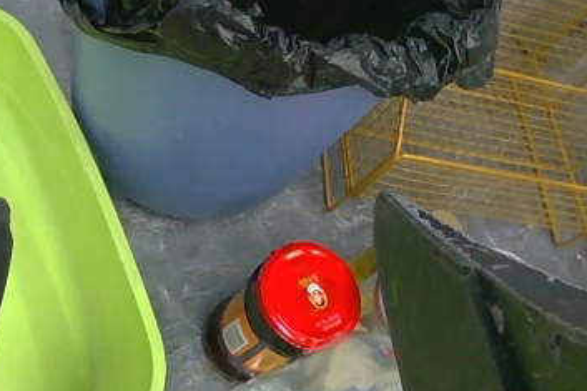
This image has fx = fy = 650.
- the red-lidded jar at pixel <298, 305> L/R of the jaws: Right.
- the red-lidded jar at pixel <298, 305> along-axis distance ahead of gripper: 9.0 centimetres.
